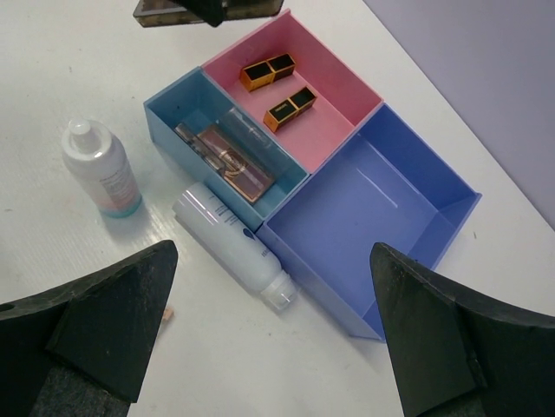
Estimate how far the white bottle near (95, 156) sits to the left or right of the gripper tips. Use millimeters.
Left by 133 millimetres
